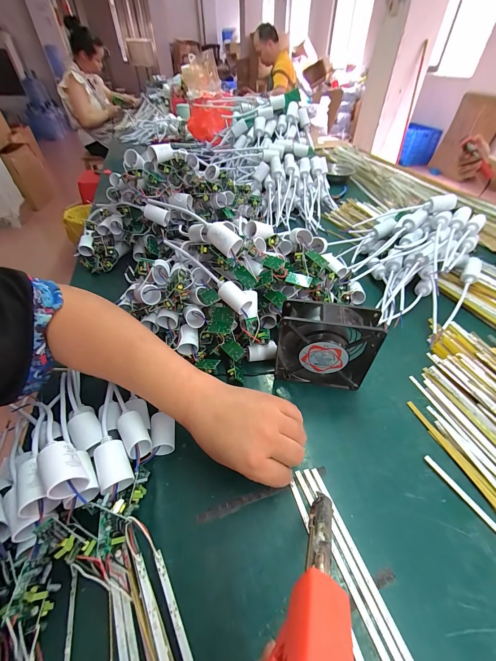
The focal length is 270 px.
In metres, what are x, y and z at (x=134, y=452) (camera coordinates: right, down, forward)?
(-0.117, 0.126, 0.276)

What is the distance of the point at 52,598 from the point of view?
0.734 ft

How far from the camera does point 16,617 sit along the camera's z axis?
0.667ft

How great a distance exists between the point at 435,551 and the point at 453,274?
48.5 centimetres

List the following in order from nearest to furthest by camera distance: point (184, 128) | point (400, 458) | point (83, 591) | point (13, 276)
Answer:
point (83, 591) → point (13, 276) → point (400, 458) → point (184, 128)

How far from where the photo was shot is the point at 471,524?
0.26 m

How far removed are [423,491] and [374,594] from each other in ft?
0.37

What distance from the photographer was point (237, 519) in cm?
26.7

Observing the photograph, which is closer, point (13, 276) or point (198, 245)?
point (13, 276)

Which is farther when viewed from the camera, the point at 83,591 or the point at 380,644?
the point at 83,591

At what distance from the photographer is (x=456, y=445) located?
31.8 cm

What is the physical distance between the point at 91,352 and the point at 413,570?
0.38 metres

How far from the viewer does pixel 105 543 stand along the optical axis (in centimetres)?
23.4

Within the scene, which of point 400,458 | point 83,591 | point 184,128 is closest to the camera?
point 83,591

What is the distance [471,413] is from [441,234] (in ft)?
1.11

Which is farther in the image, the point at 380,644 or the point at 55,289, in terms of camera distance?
the point at 55,289

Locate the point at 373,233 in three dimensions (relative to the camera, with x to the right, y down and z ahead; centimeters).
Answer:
(27.5, -21.1, 59.4)

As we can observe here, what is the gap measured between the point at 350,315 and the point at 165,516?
295 mm

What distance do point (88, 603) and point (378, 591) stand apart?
0.25 metres

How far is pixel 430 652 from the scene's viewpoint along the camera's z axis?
0.20 metres

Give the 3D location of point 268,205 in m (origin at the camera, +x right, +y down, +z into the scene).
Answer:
(0.058, -0.342, 0.752)

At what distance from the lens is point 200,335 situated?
40.6 cm

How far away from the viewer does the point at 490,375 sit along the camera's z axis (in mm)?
358
